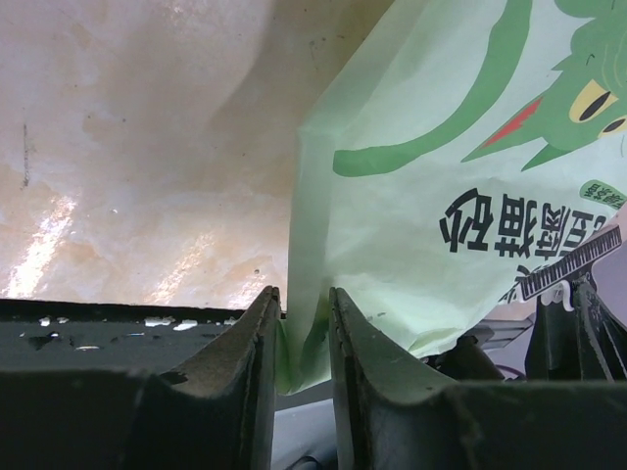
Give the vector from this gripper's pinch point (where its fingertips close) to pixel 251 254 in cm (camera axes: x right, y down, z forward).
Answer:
(-2.5, -1.1, 4.6)

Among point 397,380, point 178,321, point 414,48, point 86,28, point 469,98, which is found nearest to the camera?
point 397,380

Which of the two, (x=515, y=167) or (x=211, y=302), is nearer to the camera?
(x=515, y=167)

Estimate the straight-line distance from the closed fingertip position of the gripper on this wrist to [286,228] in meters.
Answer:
0.05

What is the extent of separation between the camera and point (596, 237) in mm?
329

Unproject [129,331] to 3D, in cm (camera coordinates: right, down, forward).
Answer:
(-8.3, 4.4, 18.8)

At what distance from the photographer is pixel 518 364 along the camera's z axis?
76.8cm

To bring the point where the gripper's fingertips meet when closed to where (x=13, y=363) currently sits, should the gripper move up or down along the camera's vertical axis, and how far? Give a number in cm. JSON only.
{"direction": "down", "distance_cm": 3.2}

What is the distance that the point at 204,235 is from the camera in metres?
0.17

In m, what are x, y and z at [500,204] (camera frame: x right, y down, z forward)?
(0.083, -0.014, 0.190)

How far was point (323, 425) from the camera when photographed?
0.50 m

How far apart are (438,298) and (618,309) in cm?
66.2

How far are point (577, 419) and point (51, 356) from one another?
196 millimetres

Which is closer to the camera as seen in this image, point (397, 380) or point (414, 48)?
point (397, 380)

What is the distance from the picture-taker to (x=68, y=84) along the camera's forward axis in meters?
0.10

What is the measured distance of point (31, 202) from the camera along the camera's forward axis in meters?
0.12

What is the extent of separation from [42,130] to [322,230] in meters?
0.08

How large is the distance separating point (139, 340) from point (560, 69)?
210 mm

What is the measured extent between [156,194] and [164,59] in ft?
0.16

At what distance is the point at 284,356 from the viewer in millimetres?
137

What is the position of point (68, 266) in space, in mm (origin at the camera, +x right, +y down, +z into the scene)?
(-86, 11, 146)

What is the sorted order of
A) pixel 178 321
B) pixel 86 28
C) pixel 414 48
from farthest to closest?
pixel 178 321
pixel 414 48
pixel 86 28

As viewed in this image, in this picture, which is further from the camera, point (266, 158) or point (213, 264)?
point (213, 264)

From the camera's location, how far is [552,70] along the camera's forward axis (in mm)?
156

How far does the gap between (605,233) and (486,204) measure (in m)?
0.22

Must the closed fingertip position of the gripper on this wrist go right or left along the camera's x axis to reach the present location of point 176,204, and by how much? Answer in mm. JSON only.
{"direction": "left", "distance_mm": 45}

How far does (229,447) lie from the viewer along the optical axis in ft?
0.23
